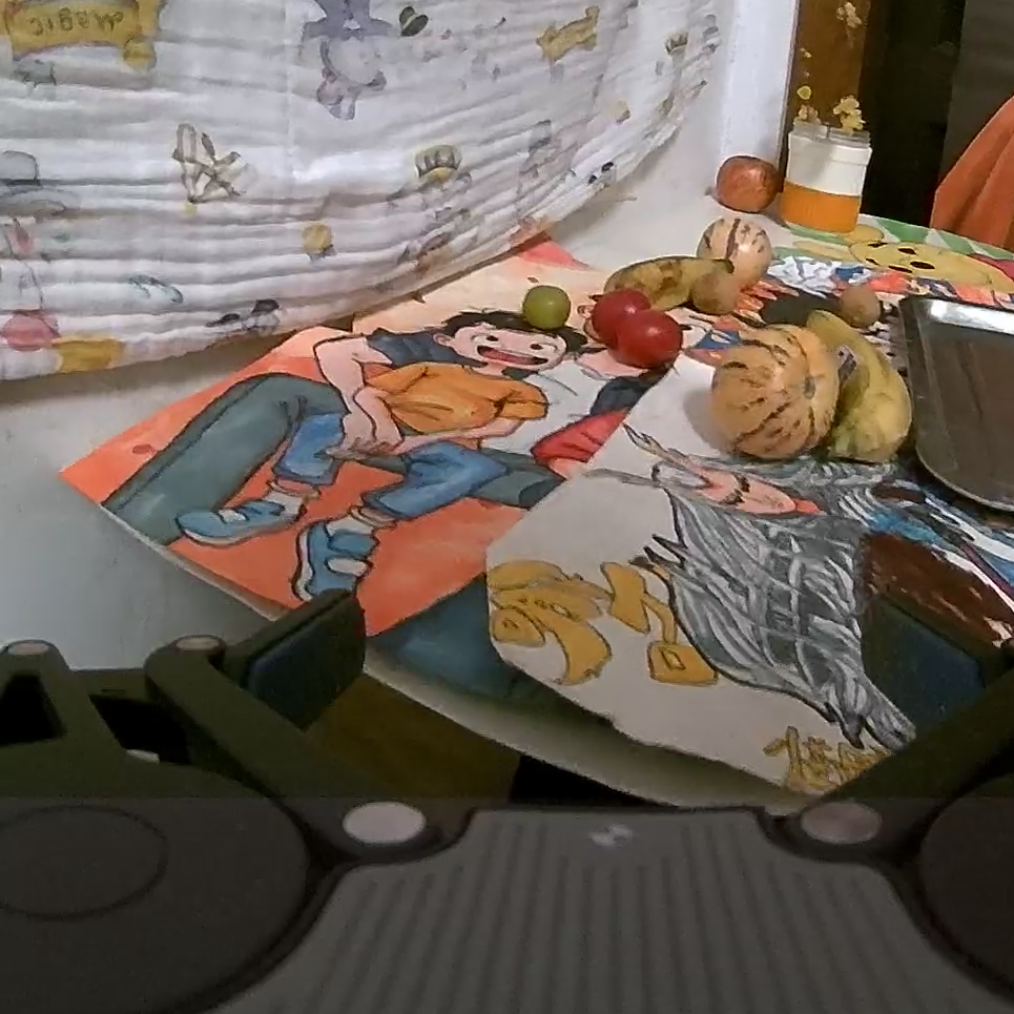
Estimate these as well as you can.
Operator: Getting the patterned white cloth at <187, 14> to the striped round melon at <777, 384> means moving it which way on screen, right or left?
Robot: right
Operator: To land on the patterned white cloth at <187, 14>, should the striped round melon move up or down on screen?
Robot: up
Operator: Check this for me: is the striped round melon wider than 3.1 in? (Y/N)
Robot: N
